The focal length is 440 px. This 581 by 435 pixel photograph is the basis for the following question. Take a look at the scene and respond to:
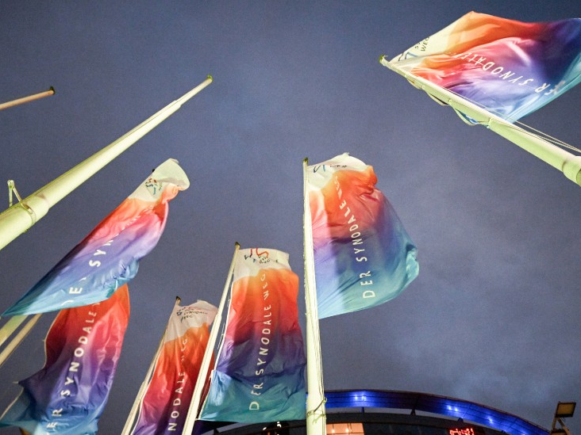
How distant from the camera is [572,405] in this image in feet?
89.1

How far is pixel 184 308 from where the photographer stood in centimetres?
1582

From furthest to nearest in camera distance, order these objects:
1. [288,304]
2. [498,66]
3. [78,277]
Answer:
[288,304], [498,66], [78,277]

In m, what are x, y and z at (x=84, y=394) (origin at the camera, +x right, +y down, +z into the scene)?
(-5.23, 4.49, 11.06)

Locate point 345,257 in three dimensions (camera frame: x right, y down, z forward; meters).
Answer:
(1.33, 0.98, 10.57)

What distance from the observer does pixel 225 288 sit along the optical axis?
51.3 feet

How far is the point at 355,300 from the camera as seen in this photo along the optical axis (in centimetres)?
978

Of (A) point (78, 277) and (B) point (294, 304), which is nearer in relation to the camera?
(A) point (78, 277)

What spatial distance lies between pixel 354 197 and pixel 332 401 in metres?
38.3

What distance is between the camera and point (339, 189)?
39.9 feet

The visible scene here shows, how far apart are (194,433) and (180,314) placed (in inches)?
304

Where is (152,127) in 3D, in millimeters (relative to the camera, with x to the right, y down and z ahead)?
(-3775, -2474, 11946)

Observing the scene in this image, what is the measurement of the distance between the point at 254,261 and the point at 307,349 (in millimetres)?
4708

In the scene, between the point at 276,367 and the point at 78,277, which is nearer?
the point at 78,277

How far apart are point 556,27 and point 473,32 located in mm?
1974

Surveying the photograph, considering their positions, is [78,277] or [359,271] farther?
[359,271]

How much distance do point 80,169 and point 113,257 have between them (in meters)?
1.95

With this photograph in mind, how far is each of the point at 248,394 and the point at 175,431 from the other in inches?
147

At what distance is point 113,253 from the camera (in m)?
9.17

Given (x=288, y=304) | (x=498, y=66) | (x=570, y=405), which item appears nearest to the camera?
(x=498, y=66)

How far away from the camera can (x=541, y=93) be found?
9.22 m

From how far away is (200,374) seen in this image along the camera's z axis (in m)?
13.3

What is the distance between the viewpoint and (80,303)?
8264mm
